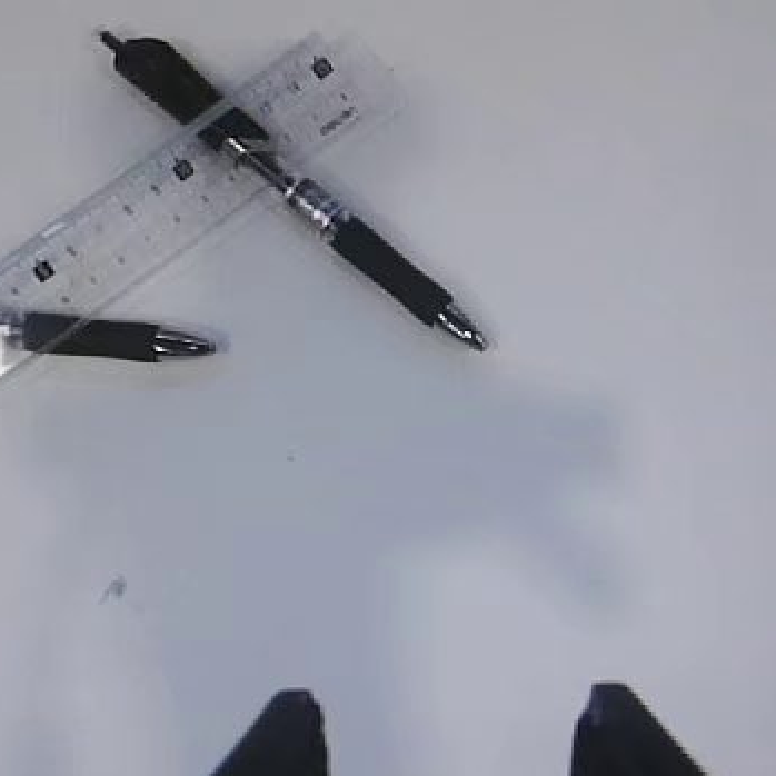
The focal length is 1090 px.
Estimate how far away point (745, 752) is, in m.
0.311
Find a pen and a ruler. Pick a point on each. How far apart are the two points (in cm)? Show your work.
Pen: pixel (147, 61), depth ≈ 31.9 cm
Ruler: pixel (325, 90), depth ≈ 31.6 cm
Offset in the image plane ≈ 5.3 cm
Depth offset = 31.9 - 31.6 = 0.3 cm
Straight-line distance = √(offset in the image plane² + depth offset²) = √(5.3² + 0.3²) = 5.3 cm
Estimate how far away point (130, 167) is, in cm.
32.7
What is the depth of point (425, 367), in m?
0.320
